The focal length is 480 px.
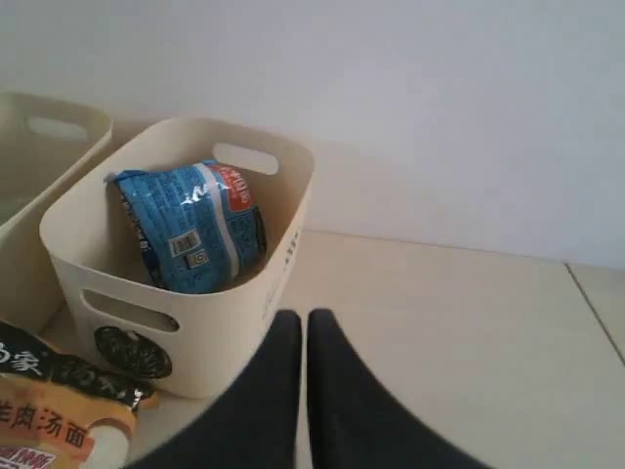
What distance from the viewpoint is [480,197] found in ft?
1.885

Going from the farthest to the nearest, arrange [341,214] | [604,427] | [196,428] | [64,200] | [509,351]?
[341,214], [509,351], [604,427], [64,200], [196,428]

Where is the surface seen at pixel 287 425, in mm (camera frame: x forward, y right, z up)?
(70, -3, -30)

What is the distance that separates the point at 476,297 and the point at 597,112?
23.3 cm

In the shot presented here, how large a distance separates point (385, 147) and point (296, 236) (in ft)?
0.485

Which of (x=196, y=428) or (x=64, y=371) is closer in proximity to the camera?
(x=196, y=428)

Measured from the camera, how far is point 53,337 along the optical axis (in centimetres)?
45.0

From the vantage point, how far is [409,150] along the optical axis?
53.8 centimetres

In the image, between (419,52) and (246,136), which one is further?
(246,136)

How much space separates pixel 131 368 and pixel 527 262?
19.11 inches

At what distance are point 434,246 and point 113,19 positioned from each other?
446 millimetres

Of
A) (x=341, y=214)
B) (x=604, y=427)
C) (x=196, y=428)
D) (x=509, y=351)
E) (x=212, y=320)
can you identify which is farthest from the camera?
(x=341, y=214)

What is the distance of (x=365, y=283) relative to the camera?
0.556 m

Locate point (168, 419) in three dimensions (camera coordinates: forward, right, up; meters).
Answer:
(0.402, -0.118, -0.170)

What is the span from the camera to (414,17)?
0.448 m

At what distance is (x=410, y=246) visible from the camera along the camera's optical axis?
2.029 ft

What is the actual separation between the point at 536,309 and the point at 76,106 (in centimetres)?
55.6

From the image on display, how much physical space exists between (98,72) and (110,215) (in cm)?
16.1

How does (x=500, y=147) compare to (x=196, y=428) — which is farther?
(x=500, y=147)

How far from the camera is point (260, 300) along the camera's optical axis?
1.262 feet

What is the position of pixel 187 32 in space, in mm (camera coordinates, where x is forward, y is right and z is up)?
(468, -119, 176)

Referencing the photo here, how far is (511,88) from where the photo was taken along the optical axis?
48.7cm

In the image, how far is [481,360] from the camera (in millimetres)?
490
